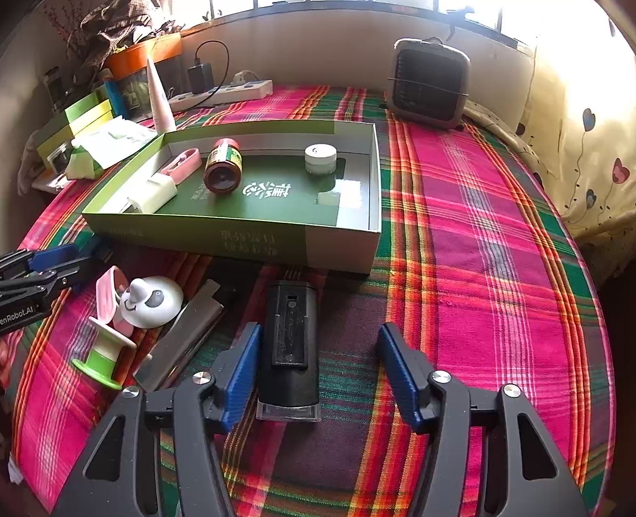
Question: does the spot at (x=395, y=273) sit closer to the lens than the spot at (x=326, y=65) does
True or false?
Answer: true

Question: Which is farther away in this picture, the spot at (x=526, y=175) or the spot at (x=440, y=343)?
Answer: the spot at (x=526, y=175)

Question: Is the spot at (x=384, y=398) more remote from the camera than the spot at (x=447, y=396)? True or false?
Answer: true

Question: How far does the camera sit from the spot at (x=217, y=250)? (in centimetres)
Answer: 15.2 centimetres

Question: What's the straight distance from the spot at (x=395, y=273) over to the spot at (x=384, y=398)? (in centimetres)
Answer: 7.4 centimetres

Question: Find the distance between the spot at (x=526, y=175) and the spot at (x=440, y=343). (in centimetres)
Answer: 30.0 centimetres

